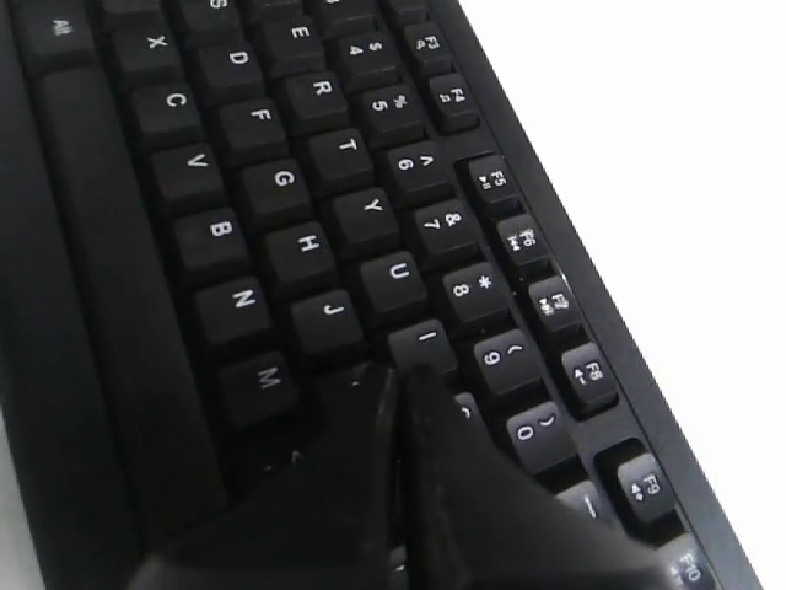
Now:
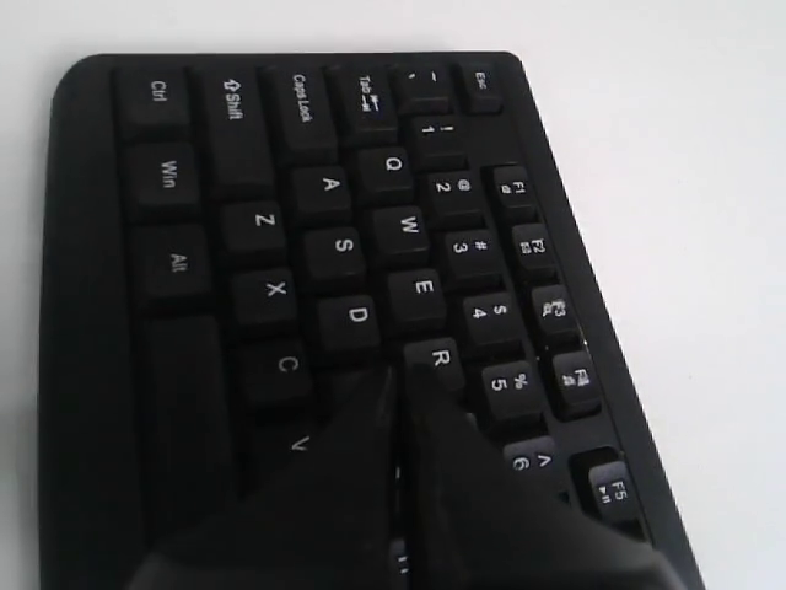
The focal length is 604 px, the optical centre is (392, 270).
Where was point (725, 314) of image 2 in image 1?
[609, 65]
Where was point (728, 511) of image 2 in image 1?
[623, 222]
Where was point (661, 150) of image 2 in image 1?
out of view
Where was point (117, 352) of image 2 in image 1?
[16, 105]
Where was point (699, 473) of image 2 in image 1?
[592, 194]
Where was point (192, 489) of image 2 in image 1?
[100, 200]
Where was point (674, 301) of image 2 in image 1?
[559, 58]
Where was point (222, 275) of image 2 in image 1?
[105, 37]
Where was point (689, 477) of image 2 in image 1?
[583, 197]
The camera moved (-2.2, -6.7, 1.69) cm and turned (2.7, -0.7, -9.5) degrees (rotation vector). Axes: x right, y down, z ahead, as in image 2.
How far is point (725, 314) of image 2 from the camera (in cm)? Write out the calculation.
Match in image 1: (609, 65)
Lens distortion: small
Without the rotation = (609, 65) rotated by (-2.7, 0.7, 9.5) degrees = (643, 134)
Shift in y = 134 - 314 = -180 px
Pixels from centre = 134 - 270 = -136 px
Depth = (focal length · move down - pixels from centre · move ahead) / shift = (604 · (-6.7) - (-136) · 1.69) / (-180) = (-4046.8 - (-229.84)) / (-180) = -3816.96 / (-180) = 21.2 cm
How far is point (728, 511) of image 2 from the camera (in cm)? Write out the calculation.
Match in image 1: (623, 222)
Lens distortion: small
Without the rotation = (623, 222) rotated by (-2.7, 0.7, 9.5) degrees = (634, 290)
Shift in y = 290 - 511 = -221 px
Pixels from centre = 290 - 270 = 20 px
Depth = (focal length · move down - pixels from centre · move ahead) / shift = (604 · (-6.7) - 20 · 1.69) / (-221) = (-4046.8 - 33.8) / (-221) = -4080.6 / (-221) = 18.5 cm
